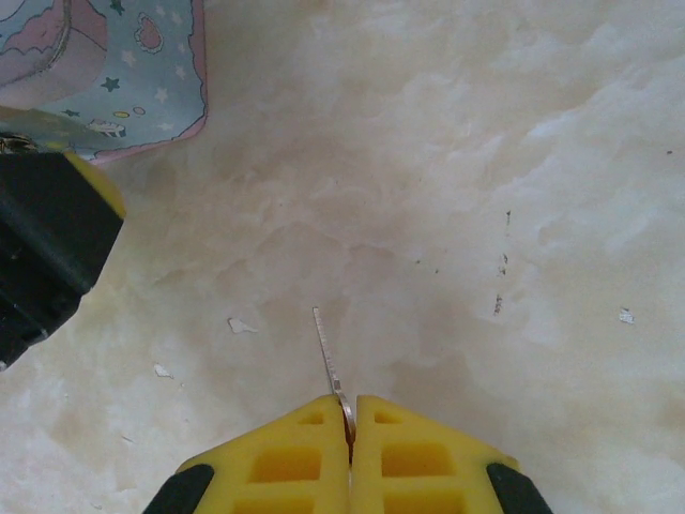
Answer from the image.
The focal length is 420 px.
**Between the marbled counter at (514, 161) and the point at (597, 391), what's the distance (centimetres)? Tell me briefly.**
Looks like 8 cm.

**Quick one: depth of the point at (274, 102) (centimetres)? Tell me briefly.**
Maybe 20 cm.

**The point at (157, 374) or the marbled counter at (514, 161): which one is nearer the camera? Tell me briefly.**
Closer: the marbled counter at (514, 161)

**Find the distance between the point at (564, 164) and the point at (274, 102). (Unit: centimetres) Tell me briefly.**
Roughly 13 cm in a straight line.

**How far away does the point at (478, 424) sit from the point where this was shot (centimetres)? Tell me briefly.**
About 15 cm from the camera.

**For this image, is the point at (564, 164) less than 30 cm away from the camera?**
yes

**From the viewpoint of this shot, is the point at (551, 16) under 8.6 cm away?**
no

